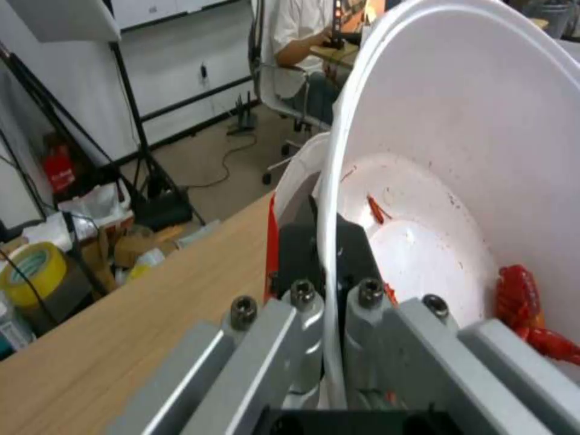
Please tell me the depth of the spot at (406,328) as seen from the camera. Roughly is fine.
Maybe 8 centimetres.

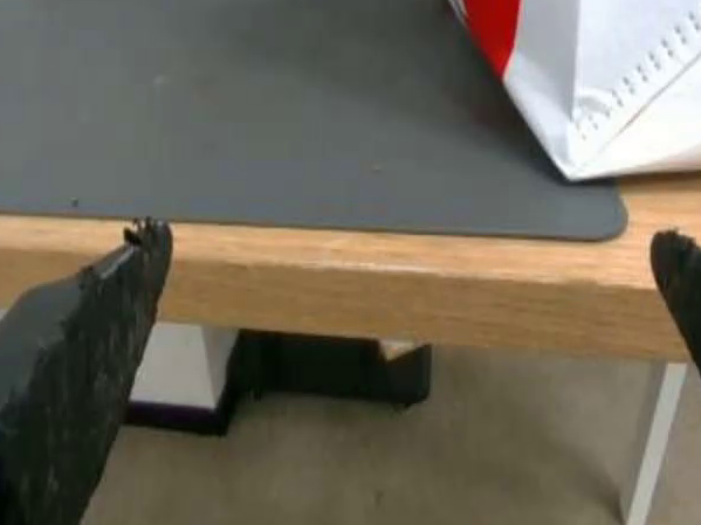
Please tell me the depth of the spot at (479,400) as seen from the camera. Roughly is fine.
Maybe 127 centimetres.

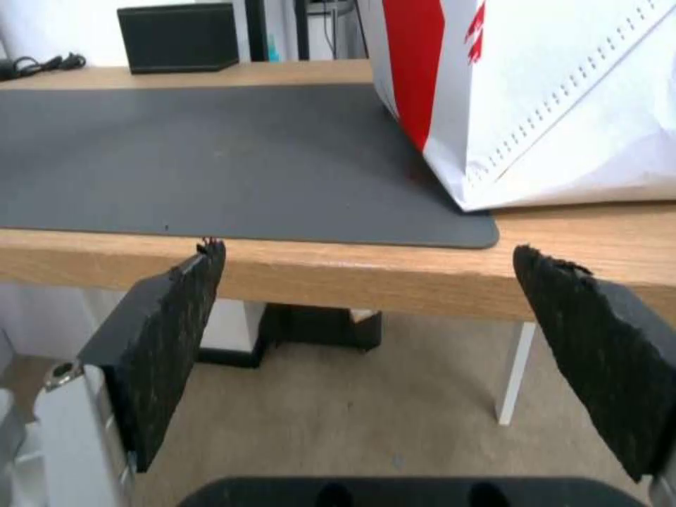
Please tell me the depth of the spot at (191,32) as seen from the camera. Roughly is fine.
Maybe 69 centimetres.

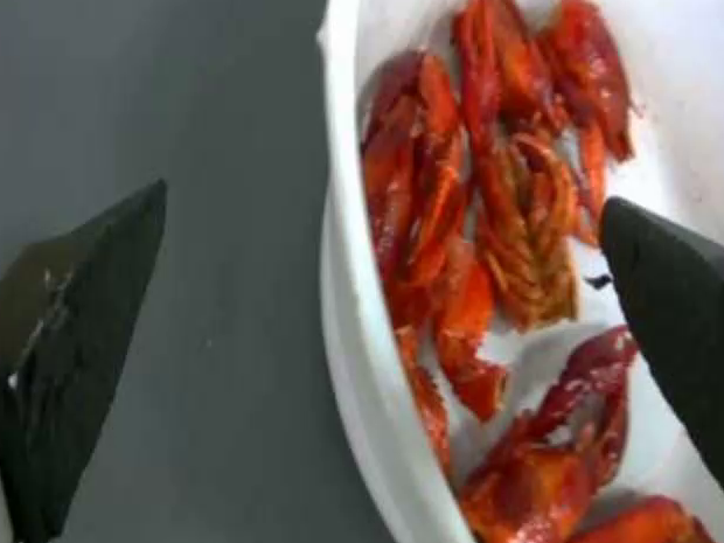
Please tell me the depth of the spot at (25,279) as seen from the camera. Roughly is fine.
Maybe 9 centimetres.

